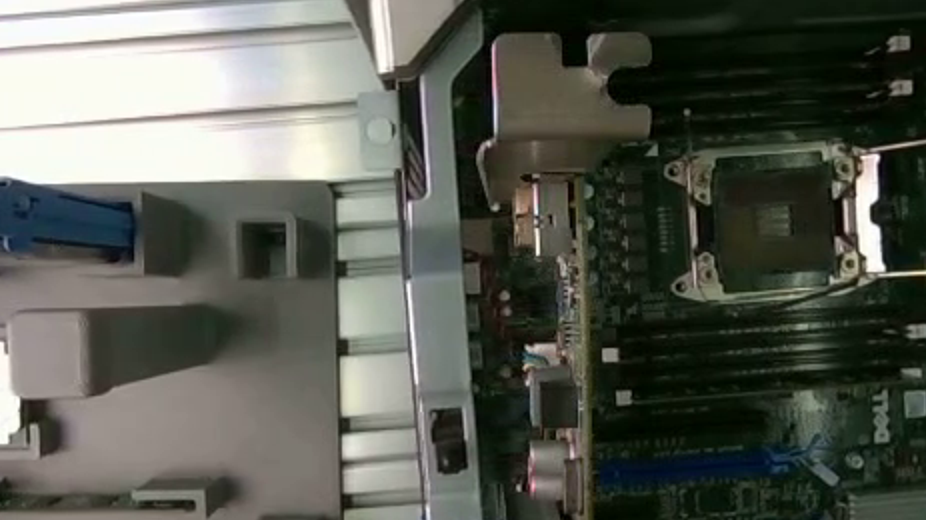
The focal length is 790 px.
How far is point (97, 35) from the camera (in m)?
0.393
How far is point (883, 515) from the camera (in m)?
0.385
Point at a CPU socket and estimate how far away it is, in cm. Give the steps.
Position in the image: (769, 207)
Opposite edges: (688, 227), (854, 216)
Apparent span = √((854 − 688)² + (227 − 216)²) = 166 px
Physical span ≈ 8.0 cm
Distance = focal length × physical span ÷ apparent span = 790 × 8.0 ÷ 166 = 38.1 cm
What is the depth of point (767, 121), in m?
0.378
